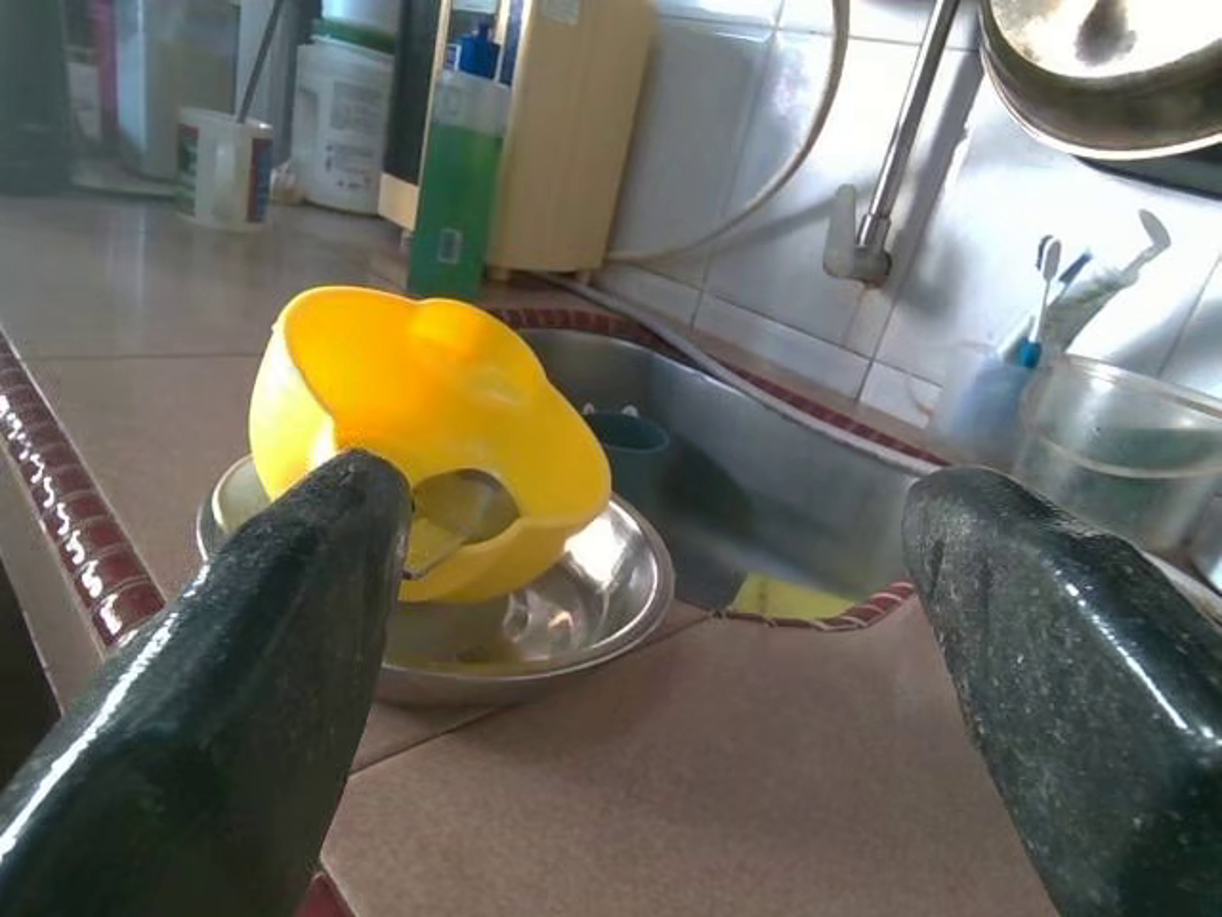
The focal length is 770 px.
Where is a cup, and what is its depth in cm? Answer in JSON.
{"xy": [222, 153], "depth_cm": 65.7}
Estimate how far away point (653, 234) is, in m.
0.799
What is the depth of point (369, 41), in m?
0.850
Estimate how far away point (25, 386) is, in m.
0.334
